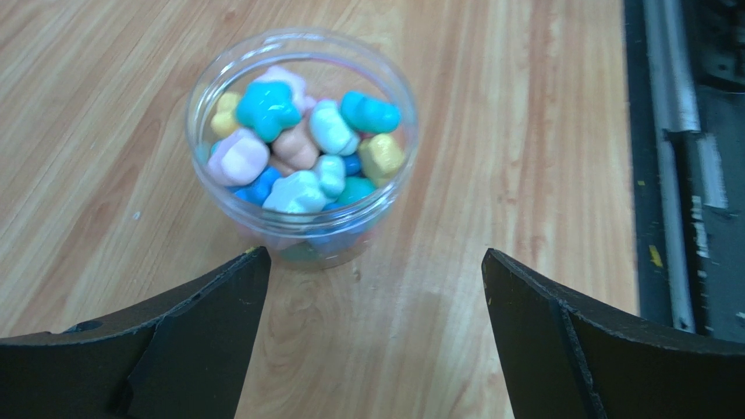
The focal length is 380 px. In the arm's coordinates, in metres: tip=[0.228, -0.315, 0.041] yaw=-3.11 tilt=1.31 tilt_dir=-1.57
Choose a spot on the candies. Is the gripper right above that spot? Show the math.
Candies: at (297, 153)
Where the gripper would land: (368, 281)
Error right in the picture ≈ -0.033 m
Error up in the picture ≈ 0.035 m
Picture right, in the arm's axes = (cos(yaw), sin(yaw)) = (cos(-3.11), sin(-3.11)) = (-1.000, -0.032)
Picture up, in the arm's axes = (-sin(yaw), cos(yaw)) = (0.032, -1.000)
Move = error right × picture right + error up × picture up = -0.033 × (-1.000, -0.032) + 0.035 × (0.032, -1.000) = (0.034, -0.034) m
Goal = tip + move = (0.228, -0.315) + (0.034, -0.034) = (0.262, -0.349) m
Distance to move = √(0.034² + (-0.034)²) = 0.048 m
Lined up (within 0.02 m)? 0.048 ≥ 0.02, so no
